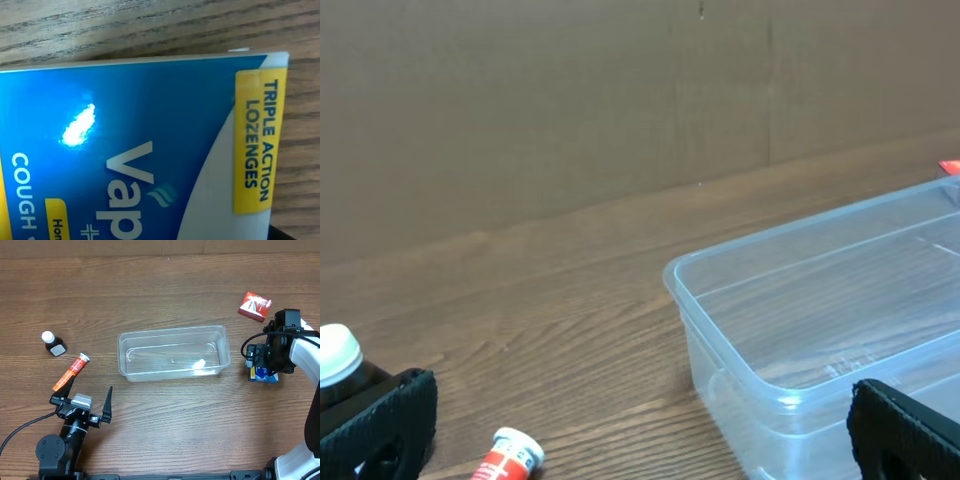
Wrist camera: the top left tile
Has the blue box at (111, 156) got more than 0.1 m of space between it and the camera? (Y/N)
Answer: N
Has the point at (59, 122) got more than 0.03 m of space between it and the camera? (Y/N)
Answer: Y
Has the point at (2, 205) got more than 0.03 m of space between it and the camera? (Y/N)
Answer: Y
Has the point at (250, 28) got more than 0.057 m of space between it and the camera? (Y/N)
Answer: Y
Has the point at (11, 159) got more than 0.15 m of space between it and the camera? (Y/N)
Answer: N
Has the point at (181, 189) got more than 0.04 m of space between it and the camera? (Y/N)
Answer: Y
